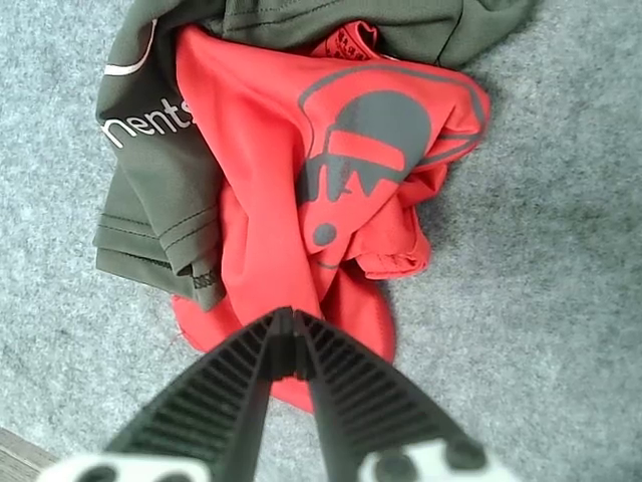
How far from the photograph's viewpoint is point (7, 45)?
0.951 feet

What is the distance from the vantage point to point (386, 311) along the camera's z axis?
0.230m

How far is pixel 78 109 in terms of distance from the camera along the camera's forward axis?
27.8 centimetres

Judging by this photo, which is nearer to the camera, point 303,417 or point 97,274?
point 303,417

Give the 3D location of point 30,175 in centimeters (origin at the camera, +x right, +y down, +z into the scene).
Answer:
(-18.2, -4.2, 28.7)

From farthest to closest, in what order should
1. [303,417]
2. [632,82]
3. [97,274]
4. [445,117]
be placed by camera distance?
[97,274]
[303,417]
[632,82]
[445,117]

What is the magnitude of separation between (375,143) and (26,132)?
0.238m

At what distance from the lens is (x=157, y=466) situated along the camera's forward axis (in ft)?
0.236

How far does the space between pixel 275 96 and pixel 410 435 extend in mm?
152

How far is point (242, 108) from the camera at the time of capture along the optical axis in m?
0.206

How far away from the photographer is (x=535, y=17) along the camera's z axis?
0.218 metres

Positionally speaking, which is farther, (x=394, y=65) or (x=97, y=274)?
(x=97, y=274)

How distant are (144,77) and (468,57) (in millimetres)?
150

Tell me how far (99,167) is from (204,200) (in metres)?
0.105

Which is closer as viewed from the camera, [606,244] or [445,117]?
[445,117]

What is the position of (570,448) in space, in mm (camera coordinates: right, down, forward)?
(121, 99, 218)

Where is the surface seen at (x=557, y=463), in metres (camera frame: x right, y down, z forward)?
(0.115, 0.107, 0.219)

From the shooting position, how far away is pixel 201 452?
8.1 cm

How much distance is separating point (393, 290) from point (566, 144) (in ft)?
0.356

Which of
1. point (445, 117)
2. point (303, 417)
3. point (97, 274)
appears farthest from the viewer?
point (97, 274)

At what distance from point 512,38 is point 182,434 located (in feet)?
0.738

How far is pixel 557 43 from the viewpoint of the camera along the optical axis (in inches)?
8.50

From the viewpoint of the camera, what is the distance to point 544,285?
0.220 metres
